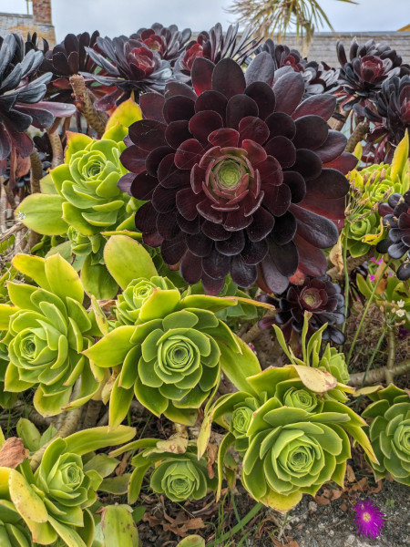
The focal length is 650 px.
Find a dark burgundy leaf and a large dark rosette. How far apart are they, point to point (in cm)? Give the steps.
Dark burgundy leaf: at (314, 228), depth ≈ 61.5 cm
Large dark rosette: at (238, 176), depth ≈ 60.4 cm
Offset across the image ≈ 8.7 cm
Depth offset = 61.5 − 60.4 = 1.1 cm
Straight-line distance = √(offset across the image² + depth offset²) = √(8.7² + 1.1²) = 8.8 cm
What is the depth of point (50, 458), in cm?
64.3
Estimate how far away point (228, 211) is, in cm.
60.1
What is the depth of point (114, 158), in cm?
72.3
